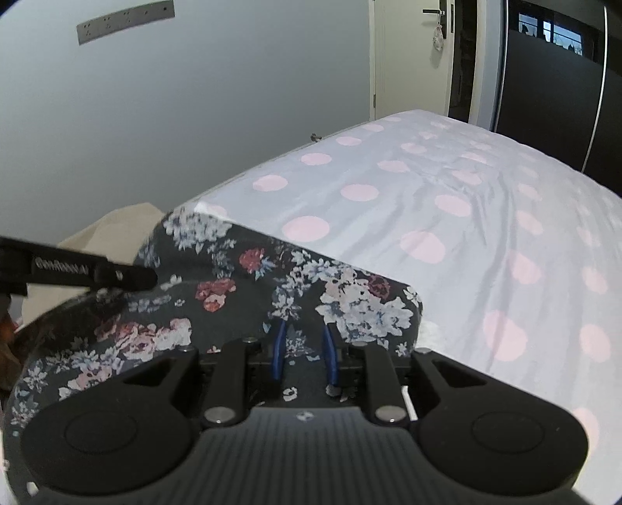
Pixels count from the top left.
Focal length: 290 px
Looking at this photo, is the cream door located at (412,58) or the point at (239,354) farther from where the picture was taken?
The cream door located at (412,58).
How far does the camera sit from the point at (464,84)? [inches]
Estimated at 51 inches.
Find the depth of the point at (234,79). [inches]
Close to 44 inches.
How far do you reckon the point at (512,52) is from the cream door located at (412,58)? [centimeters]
They're about 63 centimeters apart.
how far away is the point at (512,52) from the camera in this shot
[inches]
About 40 inches.
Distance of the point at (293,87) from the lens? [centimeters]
133 centimeters, roughly.
